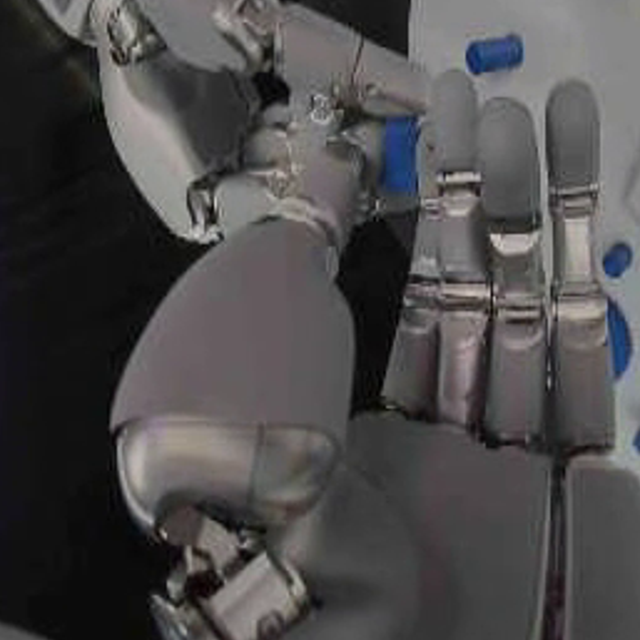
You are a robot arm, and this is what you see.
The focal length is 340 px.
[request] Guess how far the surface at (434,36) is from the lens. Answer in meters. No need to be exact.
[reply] Roughly 0.21 m.
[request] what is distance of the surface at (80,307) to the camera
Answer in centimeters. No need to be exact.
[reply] Roughly 87 cm.
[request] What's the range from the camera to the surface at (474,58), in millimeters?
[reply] Roughly 144 mm.
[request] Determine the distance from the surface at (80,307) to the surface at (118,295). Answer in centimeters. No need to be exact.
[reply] Roughly 13 cm.
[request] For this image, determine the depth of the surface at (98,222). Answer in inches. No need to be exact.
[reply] Roughly 41 in.
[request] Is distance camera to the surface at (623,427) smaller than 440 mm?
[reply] Yes.
